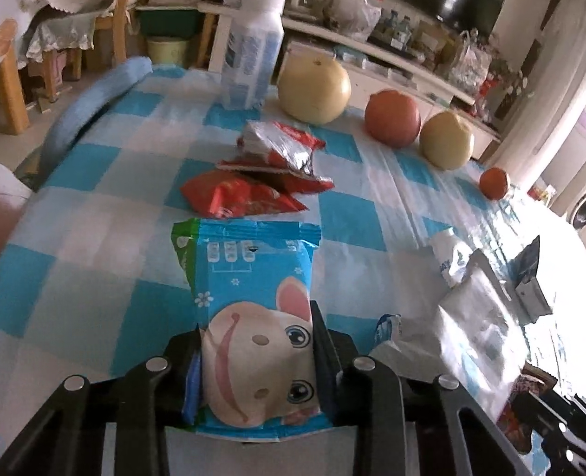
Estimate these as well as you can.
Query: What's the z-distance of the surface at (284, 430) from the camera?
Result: roughly 7.7 centimeters
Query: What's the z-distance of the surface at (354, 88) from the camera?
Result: roughly 118.8 centimeters
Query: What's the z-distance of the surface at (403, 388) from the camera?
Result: roughly 7.1 centimeters
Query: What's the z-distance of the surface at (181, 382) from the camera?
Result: roughly 6.9 centimeters
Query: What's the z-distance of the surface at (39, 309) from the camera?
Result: roughly 10.4 centimeters
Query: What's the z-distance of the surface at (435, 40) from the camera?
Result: roughly 112.1 centimeters
